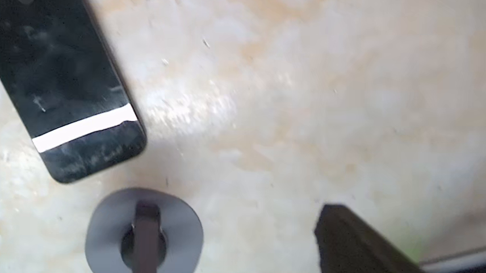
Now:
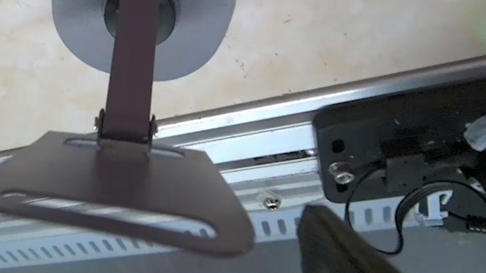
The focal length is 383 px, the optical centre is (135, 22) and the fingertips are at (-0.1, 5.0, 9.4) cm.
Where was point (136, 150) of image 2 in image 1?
out of view
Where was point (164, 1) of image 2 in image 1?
[160, 240]
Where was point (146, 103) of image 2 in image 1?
out of view
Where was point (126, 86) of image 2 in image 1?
out of view
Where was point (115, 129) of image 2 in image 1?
out of view
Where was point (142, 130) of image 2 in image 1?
out of view
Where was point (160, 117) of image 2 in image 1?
out of view
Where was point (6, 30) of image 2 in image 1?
[50, 258]
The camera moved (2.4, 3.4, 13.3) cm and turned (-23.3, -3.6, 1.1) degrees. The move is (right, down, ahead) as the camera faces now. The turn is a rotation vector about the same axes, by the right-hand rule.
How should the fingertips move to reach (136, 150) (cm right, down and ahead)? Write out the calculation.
Match in image 1: out of view, so can't triangulate
Estimated depth ~ 12.0 cm
Right of the camera ~ 0.0 cm
Down from the camera ~ 3.8 cm
From the fingertips = (right, down, depth) - fingertips = (0.0, 3.8, 12.0) - (-0.1, 5.0, 9.4) = (0.1, -1.2, 2.6) cm
Between the fingers? no
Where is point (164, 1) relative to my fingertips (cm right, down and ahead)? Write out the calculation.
Match in image 1: (160, 240)
Lens distortion: small, but non-square pixels can throw off triangulation
Estimated depth ~ 16.5 cm
Right of the camera = (x - centre x) * depth / focal length = (164 - 135) * 16.5 / 383 = 1.2 cm
Down from the camera = (y - centre y) * depth / focal length = (1 - 22) * 16.5 / 383 = -0.9 cm
From the fingertips = (right, down, depth) - fingertips = (1.2, -0.9, 16.5) - (-0.1, 5.0, 9.4) = (1.3, -5.9, 7.1) cm
Between the fingers? no
